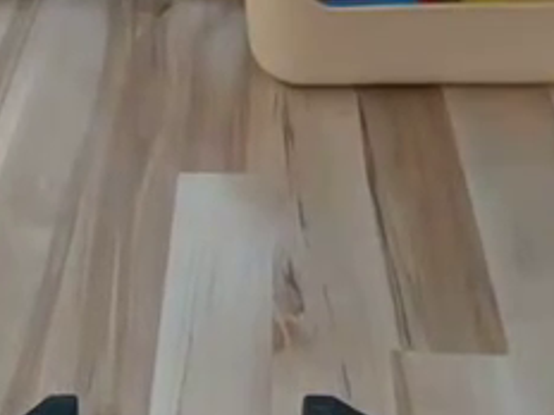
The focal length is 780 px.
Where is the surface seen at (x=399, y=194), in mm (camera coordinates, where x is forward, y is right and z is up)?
(372, 53, 5)

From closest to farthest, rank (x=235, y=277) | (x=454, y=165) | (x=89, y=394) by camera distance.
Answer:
(x=89, y=394) → (x=235, y=277) → (x=454, y=165)

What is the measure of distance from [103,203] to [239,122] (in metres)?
0.088

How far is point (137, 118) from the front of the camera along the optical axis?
0.407 m

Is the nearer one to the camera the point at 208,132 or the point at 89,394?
the point at 89,394

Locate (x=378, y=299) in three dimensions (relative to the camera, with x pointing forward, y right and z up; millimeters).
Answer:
(323, 39, -38)

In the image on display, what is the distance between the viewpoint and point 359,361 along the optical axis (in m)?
0.299

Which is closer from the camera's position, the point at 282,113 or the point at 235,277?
the point at 235,277

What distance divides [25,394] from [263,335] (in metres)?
0.095

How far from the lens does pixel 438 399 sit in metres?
0.289

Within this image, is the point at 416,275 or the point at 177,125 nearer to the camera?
the point at 416,275

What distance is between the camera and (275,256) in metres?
0.337

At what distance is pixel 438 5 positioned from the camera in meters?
0.393

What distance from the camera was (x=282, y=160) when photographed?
15.21 inches

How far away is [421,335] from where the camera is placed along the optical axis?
12.23 inches

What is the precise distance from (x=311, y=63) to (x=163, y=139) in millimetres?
85

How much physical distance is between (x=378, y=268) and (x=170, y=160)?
0.378 ft

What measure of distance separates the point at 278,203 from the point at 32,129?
13.7 centimetres

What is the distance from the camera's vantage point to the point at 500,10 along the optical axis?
39.6cm

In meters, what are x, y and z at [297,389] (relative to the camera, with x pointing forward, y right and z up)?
(0.286, 0.007, -0.067)

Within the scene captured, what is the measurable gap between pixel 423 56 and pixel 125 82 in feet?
0.508

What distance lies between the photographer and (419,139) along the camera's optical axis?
0.404 metres

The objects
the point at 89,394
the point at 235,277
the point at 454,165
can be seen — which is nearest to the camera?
the point at 89,394
